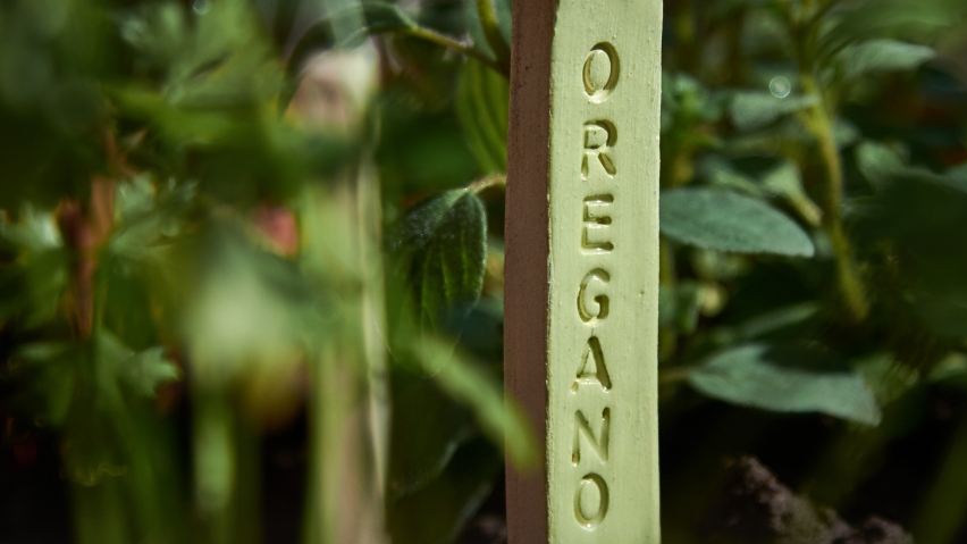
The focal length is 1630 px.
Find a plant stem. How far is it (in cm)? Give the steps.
Pixel: (834, 198)
Opposite edges: (808, 72), (858, 319)
Apparent size = √((858 - 808)² + (319 - 72)²) = 252 px
True size ≈ 3.7 cm
Depth = focal length · true size / apparent size = 1630 · 3.7 / 252 = 23.9 cm
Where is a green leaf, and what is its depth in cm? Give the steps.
Pixel: (787, 382)
Opposite edges: (697, 366), (876, 401)
Apparent size = √((876 - 697)² + (401 - 366)²) = 182 px
True size ≈ 2.4 cm
Depth = focal length · true size / apparent size = 1630 · 2.4 / 182 = 21.5 cm
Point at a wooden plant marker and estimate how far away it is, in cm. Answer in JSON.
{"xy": [583, 306], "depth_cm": 17.6}
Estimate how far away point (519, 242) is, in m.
0.176
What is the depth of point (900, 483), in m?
0.248
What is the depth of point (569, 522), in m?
0.181
